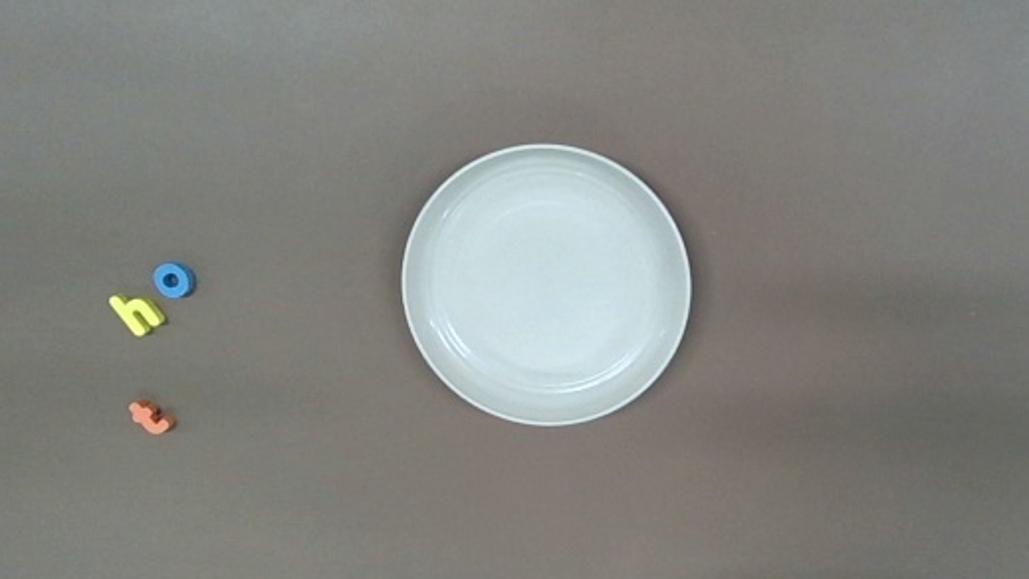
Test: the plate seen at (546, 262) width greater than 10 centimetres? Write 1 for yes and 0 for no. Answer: 1
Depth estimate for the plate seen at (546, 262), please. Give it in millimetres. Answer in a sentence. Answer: The plate seen at (546, 262) lies at roughly 543 millimetres from the camera.
